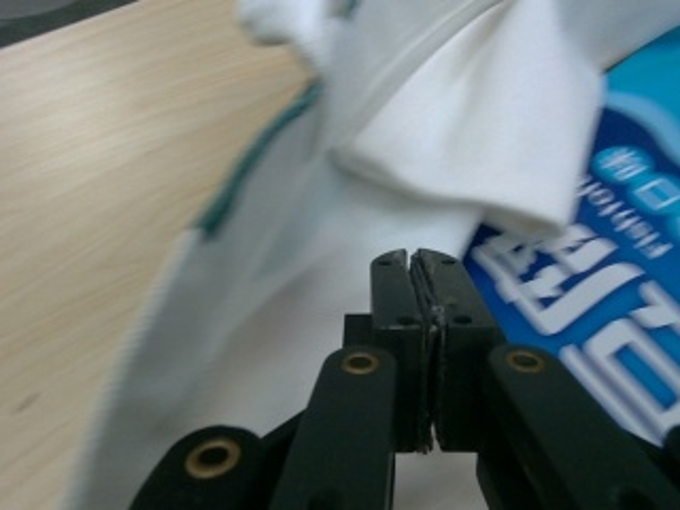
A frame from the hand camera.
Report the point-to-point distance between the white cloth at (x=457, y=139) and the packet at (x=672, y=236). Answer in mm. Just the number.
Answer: 75
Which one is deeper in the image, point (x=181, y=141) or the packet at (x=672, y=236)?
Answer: point (x=181, y=141)
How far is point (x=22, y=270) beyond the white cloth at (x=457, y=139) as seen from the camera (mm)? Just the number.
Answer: 84
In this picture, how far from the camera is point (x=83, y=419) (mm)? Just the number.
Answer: 189
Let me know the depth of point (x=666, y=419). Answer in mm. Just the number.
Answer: 120
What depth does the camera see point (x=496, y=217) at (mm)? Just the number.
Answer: 136
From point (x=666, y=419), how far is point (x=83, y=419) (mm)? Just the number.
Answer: 204
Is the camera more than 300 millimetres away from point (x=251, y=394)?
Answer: no
